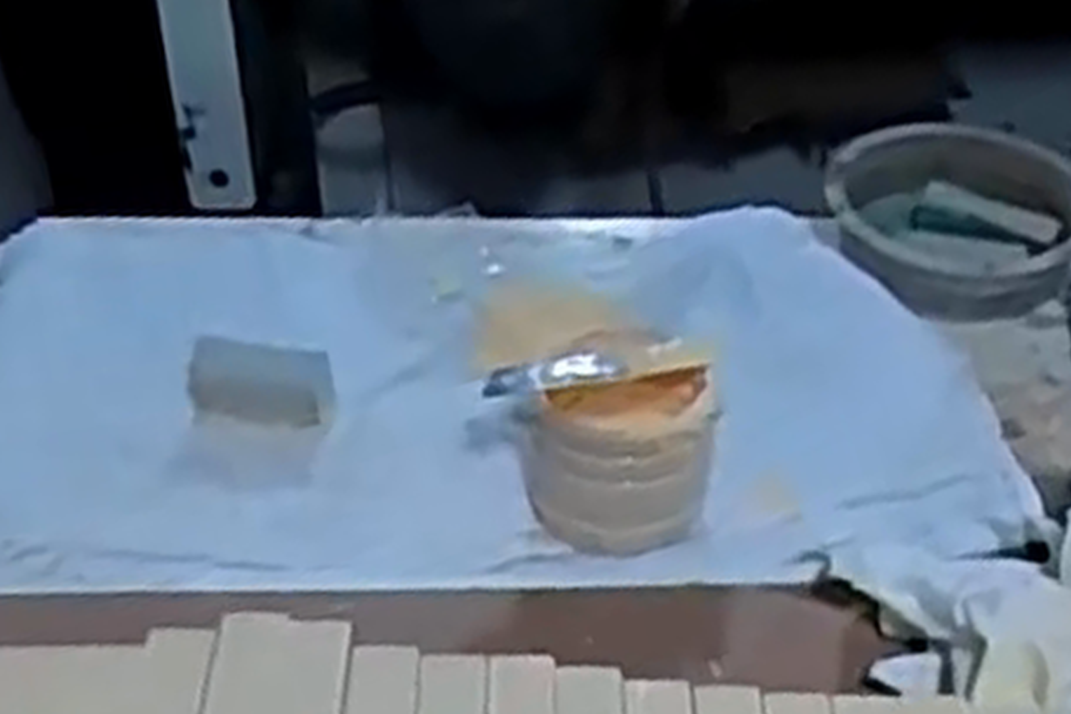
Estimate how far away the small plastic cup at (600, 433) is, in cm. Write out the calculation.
Edge pixels: (486, 399), (718, 399)
Real span ≈ 8.9 cm
Span in pixels = 718 - 486 = 232 px
Focal length ≈ 1720 px
Distance from the camera = focal length × real span / span in pixels = 1720 × 8.9 / 232 = 66.0 cm
